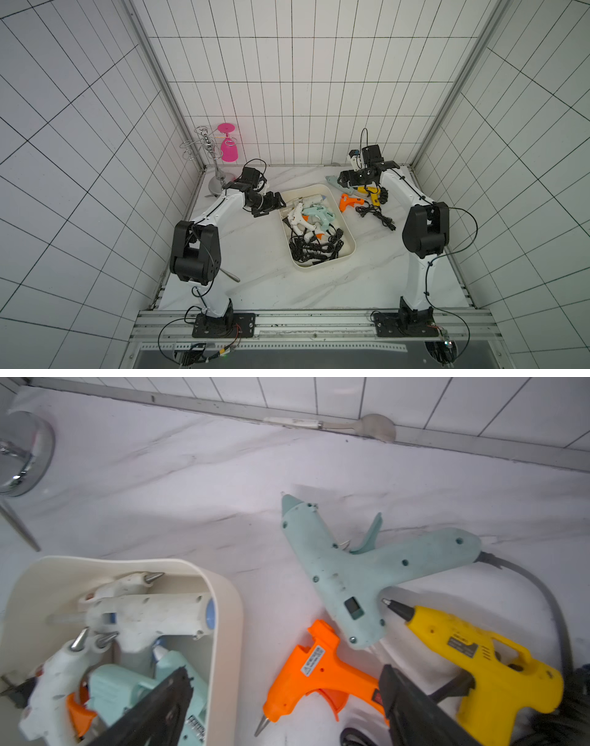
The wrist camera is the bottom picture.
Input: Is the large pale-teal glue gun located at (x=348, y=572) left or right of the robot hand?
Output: Right.
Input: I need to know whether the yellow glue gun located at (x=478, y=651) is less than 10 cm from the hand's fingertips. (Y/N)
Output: N.
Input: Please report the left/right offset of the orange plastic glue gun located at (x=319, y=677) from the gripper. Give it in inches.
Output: Right 1.1 in.
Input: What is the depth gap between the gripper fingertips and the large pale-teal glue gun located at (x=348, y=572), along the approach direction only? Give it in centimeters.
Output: 10.5 cm.
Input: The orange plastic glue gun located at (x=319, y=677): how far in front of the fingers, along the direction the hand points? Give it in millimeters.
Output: 67 mm.
